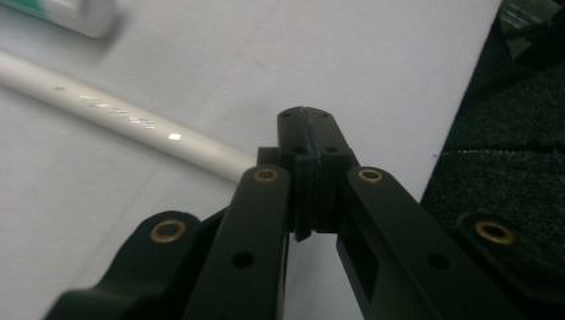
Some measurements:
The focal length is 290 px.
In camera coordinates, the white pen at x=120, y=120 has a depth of 122 millimetres.
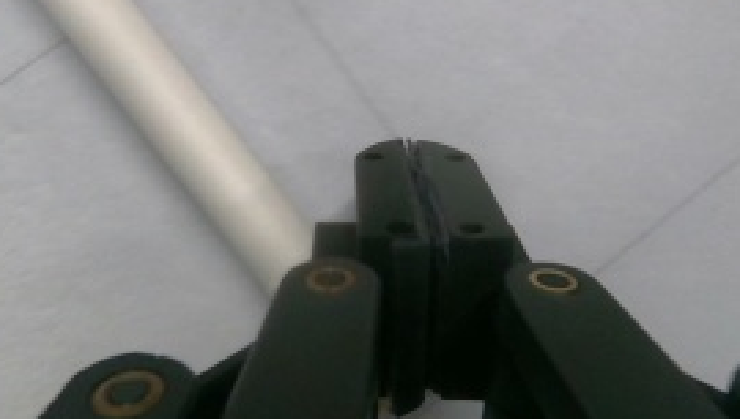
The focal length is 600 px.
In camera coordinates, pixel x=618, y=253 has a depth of 111 millimetres.
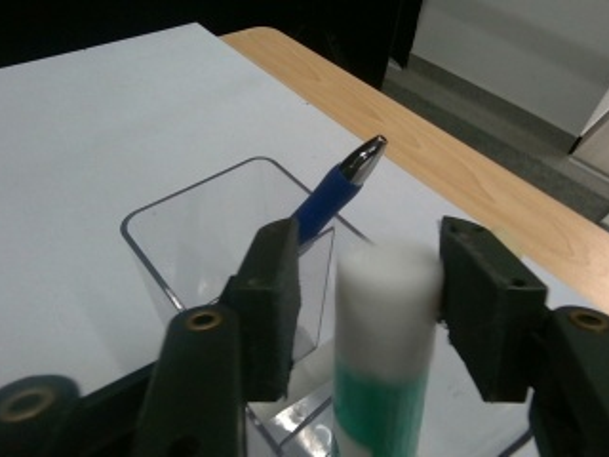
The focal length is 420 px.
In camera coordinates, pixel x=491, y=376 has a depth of 70 millimetres.
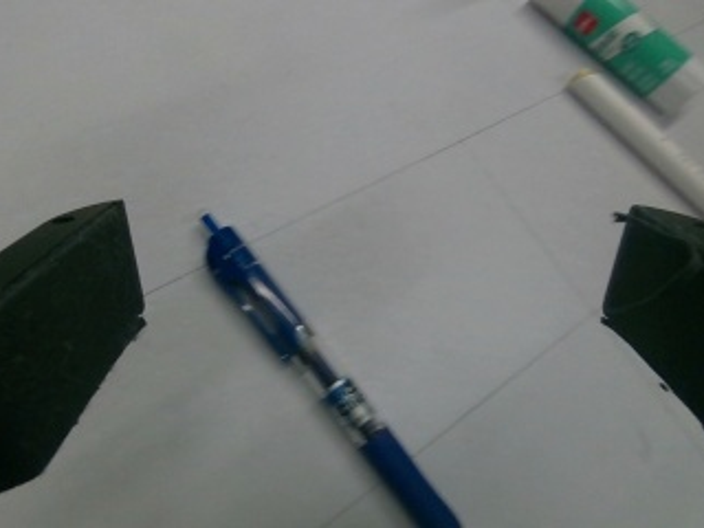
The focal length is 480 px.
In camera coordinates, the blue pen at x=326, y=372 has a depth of 156 millimetres.
